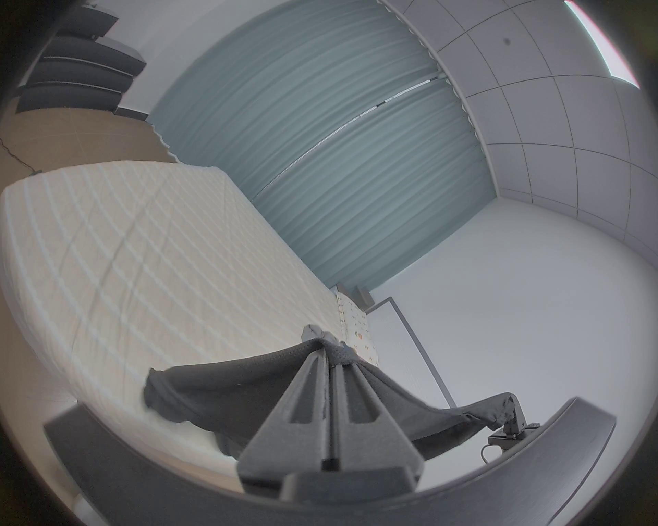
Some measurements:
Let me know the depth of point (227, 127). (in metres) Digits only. 1.275
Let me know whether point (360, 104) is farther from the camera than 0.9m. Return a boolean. True
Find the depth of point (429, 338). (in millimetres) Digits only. 1272
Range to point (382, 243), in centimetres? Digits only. 194.3
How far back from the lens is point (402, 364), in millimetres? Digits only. 1236
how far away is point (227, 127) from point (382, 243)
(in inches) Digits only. 78.6
